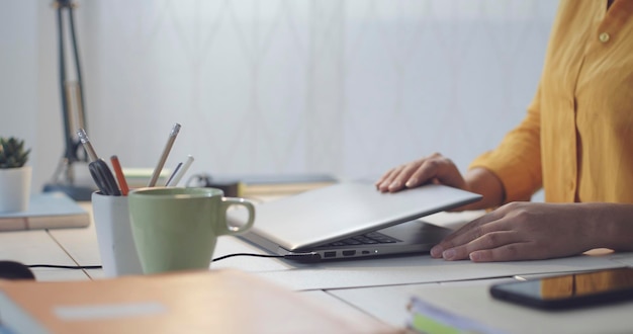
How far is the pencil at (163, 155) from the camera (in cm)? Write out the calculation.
Opposite edges: (178, 123), (150, 187)
True size across the view ~ 7.7 cm
Size in pixels = sqrt((178 - 150)**2 + (187 - 123)**2) = 70 px
Focal length ~ 1340 px
Depth = focal length * true size / size in pixels = 1340 * 7.7 / 70 = 147.4 cm
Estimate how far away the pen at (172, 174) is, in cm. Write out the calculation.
Opposite edges: (182, 162), (165, 186)
True size across the view ~ 3.4 cm
Size in pixels = sqrt((182 - 165)**2 + (186 - 162)**2) = 29 px
Depth = focal length * true size / size in pixels = 1340 * 3.4 / 29 = 157.1 cm
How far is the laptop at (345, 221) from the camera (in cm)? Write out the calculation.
Opposite edges: (255, 216), (481, 197)
True size across the view ~ 28.0 cm
Size in pixels = sqrt((481 - 255)**2 + (216 - 197)**2) = 227 px
Depth = focal length * true size / size in pixels = 1340 * 28.0 / 227 = 165.3 cm
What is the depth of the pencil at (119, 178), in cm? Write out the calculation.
Opposite edges: (112, 155), (126, 196)
True size across the view ~ 4.7 cm
Size in pixels = sqrt((126 - 112)**2 + (196 - 155)**2) = 43 px
Depth = focal length * true size / size in pixels = 1340 * 4.7 / 43 = 146.5 cm
